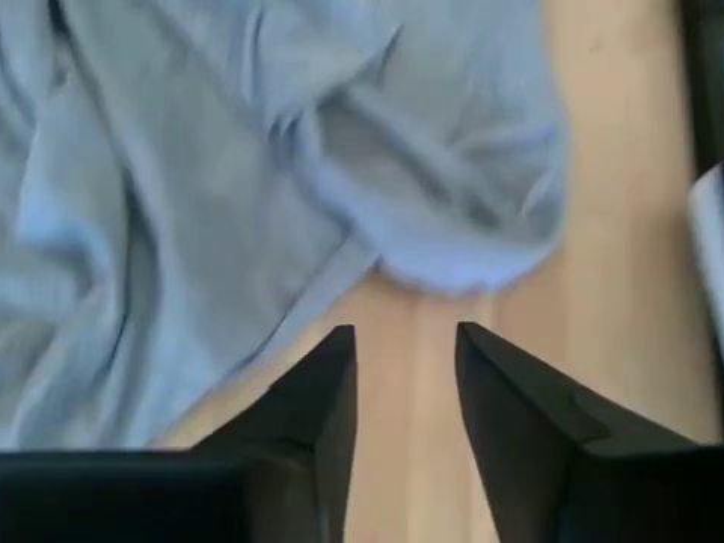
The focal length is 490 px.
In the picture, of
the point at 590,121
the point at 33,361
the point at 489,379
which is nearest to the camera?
the point at 489,379

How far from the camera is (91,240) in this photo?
203 mm

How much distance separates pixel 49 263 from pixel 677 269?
1.139 feet

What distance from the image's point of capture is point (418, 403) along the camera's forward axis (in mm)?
247

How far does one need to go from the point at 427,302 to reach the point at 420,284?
10 mm

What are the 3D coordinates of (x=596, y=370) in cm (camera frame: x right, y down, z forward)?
(13.2, 5.6, 27.7)

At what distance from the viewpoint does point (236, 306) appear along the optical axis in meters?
0.214

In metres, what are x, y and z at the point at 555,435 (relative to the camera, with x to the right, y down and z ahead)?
(0.026, 0.022, 0.065)

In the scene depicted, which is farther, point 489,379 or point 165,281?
point 165,281

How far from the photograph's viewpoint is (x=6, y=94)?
0.220 meters

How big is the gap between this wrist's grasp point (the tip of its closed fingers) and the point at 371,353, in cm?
13.9

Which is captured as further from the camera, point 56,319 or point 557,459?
point 56,319

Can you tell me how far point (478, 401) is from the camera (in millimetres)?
92

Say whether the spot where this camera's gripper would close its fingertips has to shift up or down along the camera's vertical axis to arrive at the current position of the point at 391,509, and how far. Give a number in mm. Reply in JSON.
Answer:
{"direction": "down", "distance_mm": 94}

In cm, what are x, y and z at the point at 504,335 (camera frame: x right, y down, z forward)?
(7.7, 3.5, 26.7)

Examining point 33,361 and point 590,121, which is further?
point 590,121

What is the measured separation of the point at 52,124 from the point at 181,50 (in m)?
0.077

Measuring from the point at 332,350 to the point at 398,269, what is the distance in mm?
168

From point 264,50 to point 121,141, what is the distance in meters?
0.093

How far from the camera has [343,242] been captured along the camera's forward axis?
0.251m

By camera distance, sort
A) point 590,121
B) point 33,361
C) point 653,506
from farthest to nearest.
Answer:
1. point 590,121
2. point 33,361
3. point 653,506

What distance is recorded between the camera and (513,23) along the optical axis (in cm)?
30.0

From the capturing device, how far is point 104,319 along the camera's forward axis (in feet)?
0.697

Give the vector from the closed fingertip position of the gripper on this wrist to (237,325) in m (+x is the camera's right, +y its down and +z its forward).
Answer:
(-0.063, 0.004, 0.101)

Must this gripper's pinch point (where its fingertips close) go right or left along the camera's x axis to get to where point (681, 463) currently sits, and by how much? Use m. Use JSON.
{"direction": "right", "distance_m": 0.020}

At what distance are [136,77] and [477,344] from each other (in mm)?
233

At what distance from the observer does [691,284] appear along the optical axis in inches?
12.06
